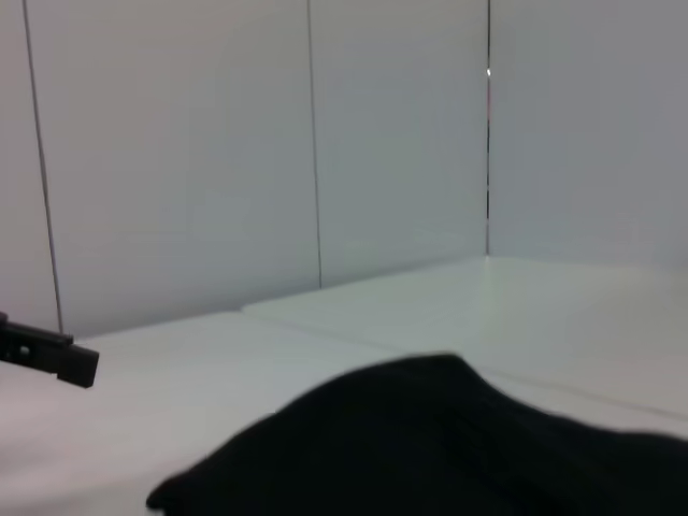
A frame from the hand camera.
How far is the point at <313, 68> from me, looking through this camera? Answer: Roughly 1010 millimeters.
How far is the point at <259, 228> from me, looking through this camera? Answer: Roughly 986 millimeters.
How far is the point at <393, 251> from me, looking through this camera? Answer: Roughly 1156 millimeters.
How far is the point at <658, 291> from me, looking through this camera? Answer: Roughly 902 millimeters.
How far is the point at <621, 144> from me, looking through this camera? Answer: Roughly 1065 millimeters.
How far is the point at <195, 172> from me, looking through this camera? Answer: Roughly 914 millimeters.
